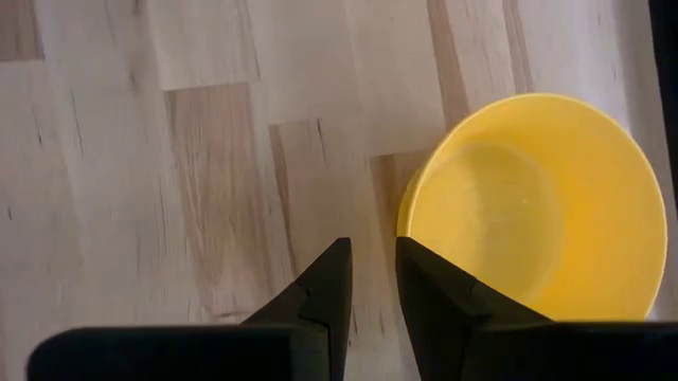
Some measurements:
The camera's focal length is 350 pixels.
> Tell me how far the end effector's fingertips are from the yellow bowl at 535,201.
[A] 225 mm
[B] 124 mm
B
